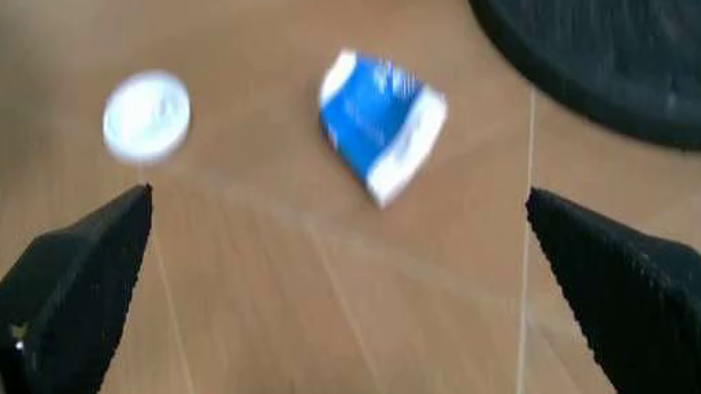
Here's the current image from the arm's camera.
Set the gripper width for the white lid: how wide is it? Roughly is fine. 10 cm
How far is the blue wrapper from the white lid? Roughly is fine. 25 cm
